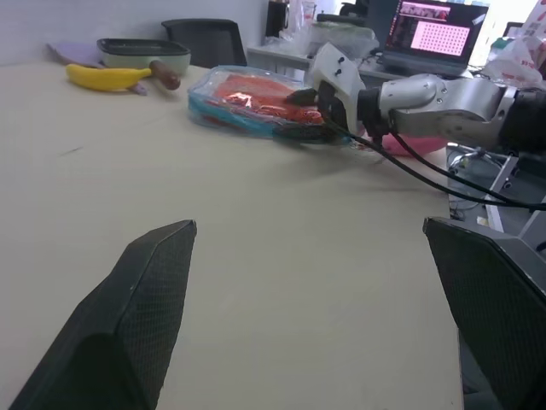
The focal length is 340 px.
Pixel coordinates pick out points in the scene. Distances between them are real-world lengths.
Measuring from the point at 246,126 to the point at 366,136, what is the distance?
0.165 m

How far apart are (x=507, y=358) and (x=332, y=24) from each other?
4.668ft

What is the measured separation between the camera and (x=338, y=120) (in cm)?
40.4

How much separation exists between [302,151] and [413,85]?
0.507ft

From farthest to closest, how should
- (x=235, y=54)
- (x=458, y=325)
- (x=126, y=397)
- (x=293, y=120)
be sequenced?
(x=235, y=54) → (x=293, y=120) → (x=458, y=325) → (x=126, y=397)

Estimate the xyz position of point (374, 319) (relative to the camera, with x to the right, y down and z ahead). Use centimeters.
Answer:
(6.9, 7.6, 22.5)

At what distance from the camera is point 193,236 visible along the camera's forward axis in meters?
0.098

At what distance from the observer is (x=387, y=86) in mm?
379

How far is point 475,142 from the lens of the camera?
0.356m

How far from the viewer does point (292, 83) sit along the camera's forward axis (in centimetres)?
56.2

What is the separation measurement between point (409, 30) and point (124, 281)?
1.518m

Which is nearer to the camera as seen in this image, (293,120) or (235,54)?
(293,120)

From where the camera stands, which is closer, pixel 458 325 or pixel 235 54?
pixel 458 325

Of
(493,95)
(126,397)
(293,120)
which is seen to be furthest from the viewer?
(293,120)

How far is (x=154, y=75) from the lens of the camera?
60.8 cm

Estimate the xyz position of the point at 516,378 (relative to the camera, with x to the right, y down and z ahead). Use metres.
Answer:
(0.047, 0.033, 0.063)

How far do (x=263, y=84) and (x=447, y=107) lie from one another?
297 mm

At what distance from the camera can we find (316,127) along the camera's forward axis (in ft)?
1.495

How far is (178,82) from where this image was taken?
1.890ft

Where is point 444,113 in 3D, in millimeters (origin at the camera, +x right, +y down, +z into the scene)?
(180, -97, 347)

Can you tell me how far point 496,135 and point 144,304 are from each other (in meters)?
0.386

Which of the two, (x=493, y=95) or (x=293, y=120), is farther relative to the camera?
(x=293, y=120)

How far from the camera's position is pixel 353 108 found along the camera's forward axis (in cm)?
38.3
